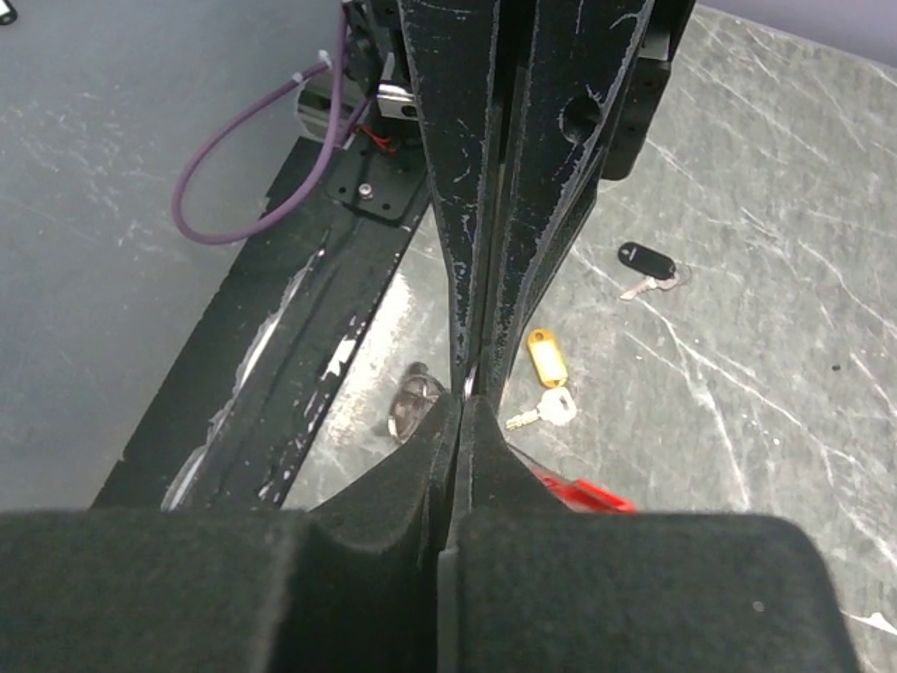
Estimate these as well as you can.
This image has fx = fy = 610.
Estimate from the photo: is the black-tagged key at (642, 258) within 70 centimeters of the gripper's fingertips in a straight line? True or false?
true
Horizontally in the image, which side of the yellow-tagged key at (543, 342) is the gripper on?
left
